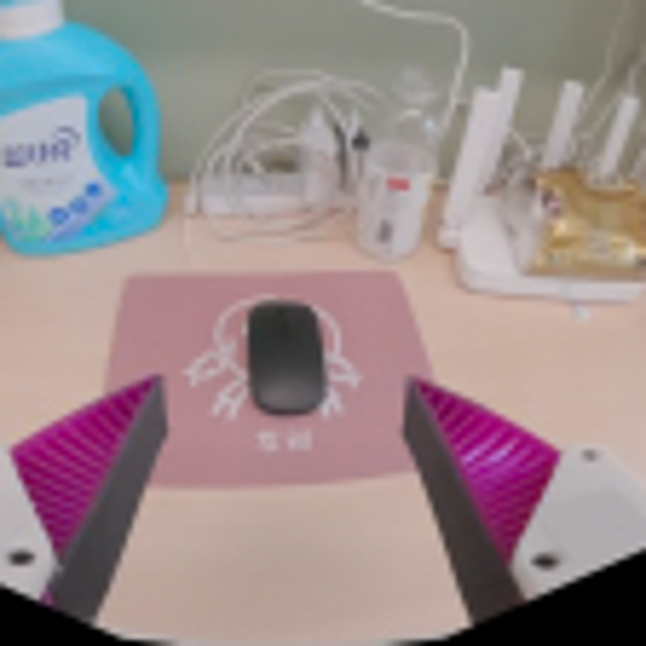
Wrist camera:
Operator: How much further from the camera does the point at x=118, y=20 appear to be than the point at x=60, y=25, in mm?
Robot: About 83mm
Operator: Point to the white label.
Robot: x=49, y=129
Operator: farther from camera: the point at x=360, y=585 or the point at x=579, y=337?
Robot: The point at x=579, y=337
